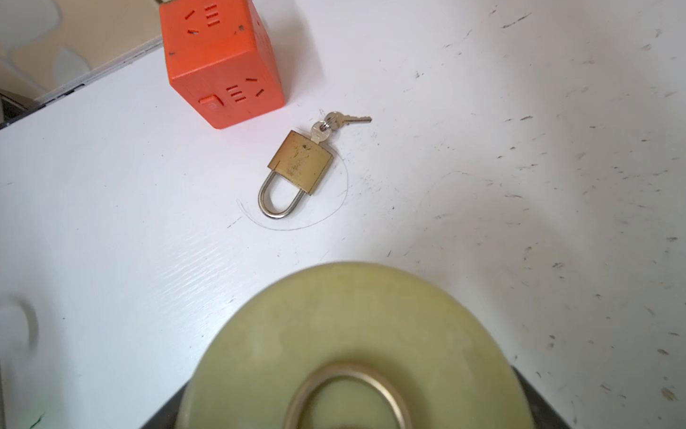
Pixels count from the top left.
The camera is separated from point (x=94, y=391) by 21 centimeters.
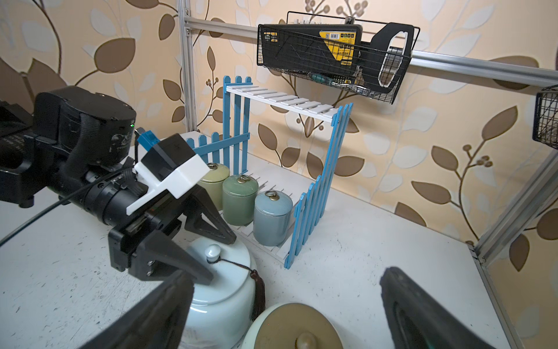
The camera is separated from point (x=504, y=28) by 41 centimeters.
